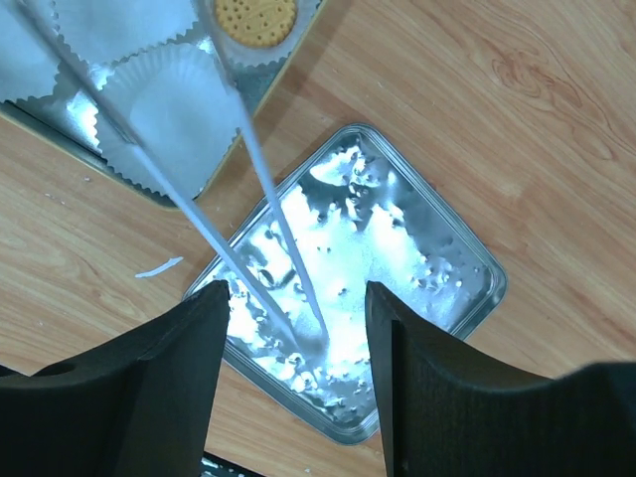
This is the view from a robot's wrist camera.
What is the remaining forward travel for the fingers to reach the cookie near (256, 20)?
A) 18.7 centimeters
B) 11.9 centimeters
A
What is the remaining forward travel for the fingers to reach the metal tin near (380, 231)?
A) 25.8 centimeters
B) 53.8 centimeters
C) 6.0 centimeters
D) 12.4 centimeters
D
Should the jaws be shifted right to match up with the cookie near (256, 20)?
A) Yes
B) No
B
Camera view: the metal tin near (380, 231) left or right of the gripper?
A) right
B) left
A
